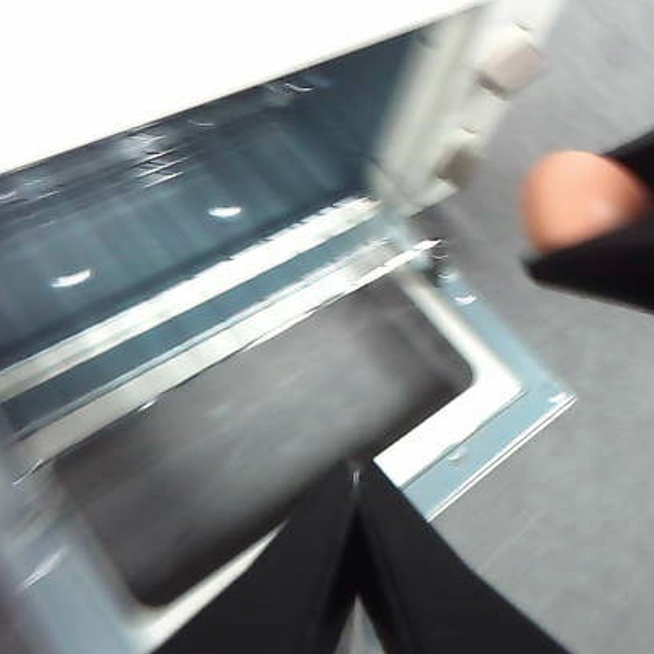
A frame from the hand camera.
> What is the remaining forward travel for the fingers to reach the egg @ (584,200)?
5.3 in
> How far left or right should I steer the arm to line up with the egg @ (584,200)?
2.9 in right
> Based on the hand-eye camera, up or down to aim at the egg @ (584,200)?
Up
